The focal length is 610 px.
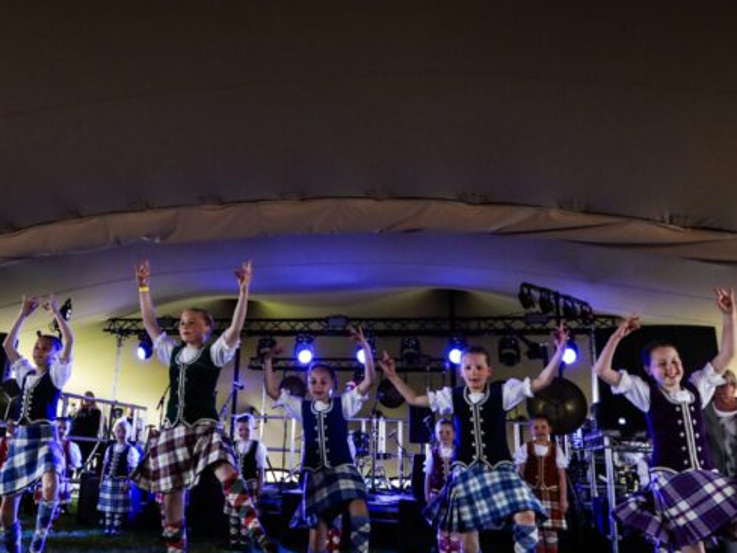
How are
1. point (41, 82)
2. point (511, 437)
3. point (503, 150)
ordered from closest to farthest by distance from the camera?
point (41, 82)
point (503, 150)
point (511, 437)

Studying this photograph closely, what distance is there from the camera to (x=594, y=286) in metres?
11.2

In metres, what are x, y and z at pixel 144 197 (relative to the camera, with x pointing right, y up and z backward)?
(-1.52, 0.54, -3.95)

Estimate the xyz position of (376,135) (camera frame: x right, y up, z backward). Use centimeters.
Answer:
(4, 83, -360)

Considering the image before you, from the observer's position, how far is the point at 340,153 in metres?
3.75

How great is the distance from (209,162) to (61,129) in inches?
34.7

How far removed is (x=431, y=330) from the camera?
1459cm

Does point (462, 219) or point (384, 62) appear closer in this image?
point (384, 62)

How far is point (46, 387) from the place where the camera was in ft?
15.2

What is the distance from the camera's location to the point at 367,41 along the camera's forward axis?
297 centimetres

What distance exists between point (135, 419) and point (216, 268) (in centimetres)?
554

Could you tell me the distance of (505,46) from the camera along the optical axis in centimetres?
296

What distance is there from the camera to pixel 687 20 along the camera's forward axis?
2723 millimetres

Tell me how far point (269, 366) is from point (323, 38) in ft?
9.83

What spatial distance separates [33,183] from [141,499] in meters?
6.79

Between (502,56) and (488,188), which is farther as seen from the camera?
(488,188)

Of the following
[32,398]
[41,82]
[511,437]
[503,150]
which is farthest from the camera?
[511,437]

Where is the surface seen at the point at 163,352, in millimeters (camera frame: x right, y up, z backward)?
(-1519, -562, -4369)

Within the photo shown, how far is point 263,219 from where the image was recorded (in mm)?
4254

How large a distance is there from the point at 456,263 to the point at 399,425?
233 inches

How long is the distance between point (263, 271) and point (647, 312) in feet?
23.6

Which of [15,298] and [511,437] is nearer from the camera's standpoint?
[15,298]

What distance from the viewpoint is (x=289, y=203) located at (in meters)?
4.12
